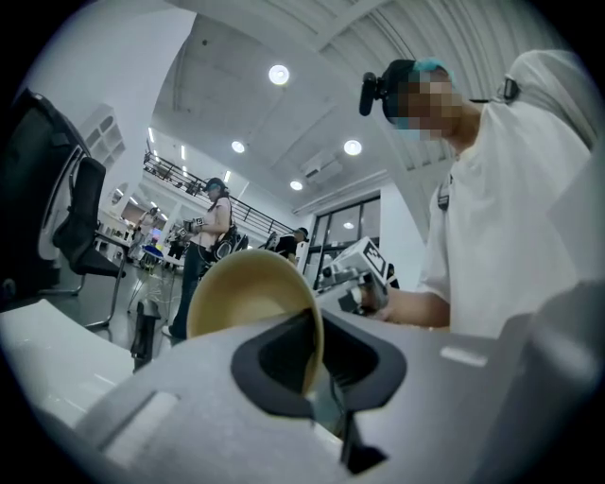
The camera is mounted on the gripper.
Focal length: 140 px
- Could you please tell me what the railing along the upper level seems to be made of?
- The railing seems to be made of dark metal.
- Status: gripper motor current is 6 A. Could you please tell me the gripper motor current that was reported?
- The reported gripper motor current is 6 A.
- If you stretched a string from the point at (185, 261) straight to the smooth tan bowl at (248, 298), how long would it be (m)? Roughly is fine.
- About 1.4m.
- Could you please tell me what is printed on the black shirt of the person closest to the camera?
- The shirt is actually white, not black.
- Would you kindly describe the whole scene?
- A wide fisheye view shows a bright indoor space with white walls, round ceiling lights and a railed upper level. A person with a head-mounted device stands close by on the right, while other people and some dark chairs are further back. In the foreground, dark gripper jaws are at a rounded, hollow item.
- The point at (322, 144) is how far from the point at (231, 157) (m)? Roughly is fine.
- The distance is about 4.1m.
